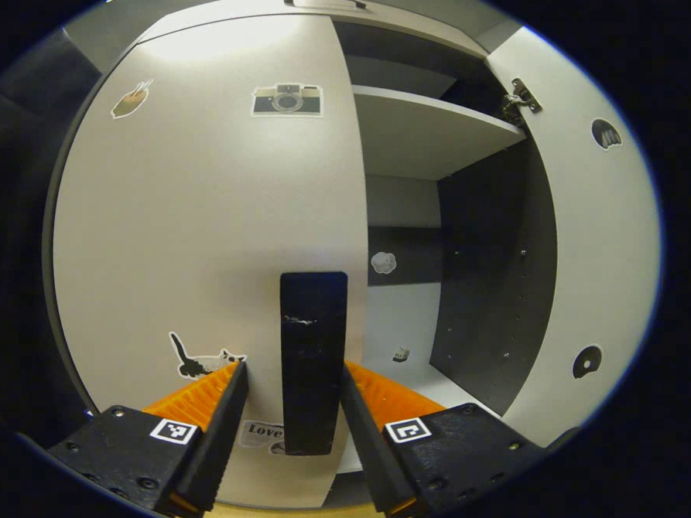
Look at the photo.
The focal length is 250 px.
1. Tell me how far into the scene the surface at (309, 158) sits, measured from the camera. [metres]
0.143 metres
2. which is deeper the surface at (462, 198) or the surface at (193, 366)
The surface at (462, 198)
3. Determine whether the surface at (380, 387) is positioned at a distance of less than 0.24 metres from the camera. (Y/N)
Y
